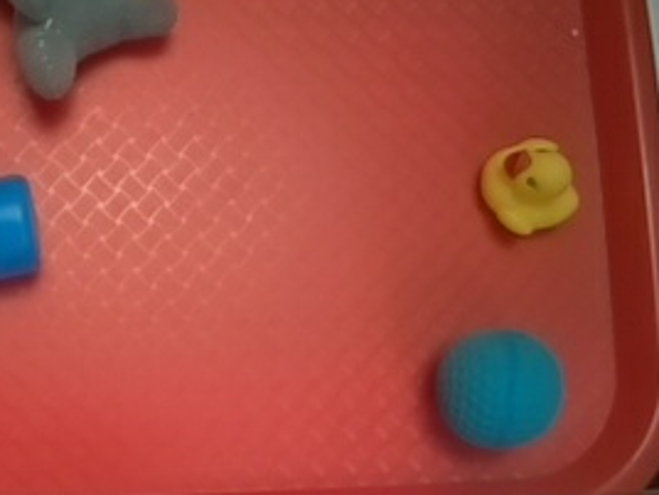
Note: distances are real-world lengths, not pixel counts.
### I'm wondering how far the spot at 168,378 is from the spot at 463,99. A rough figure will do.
15 centimeters

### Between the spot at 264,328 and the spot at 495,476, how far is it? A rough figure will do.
10 centimeters

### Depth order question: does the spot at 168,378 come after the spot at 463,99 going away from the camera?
No

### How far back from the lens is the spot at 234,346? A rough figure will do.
28 centimeters

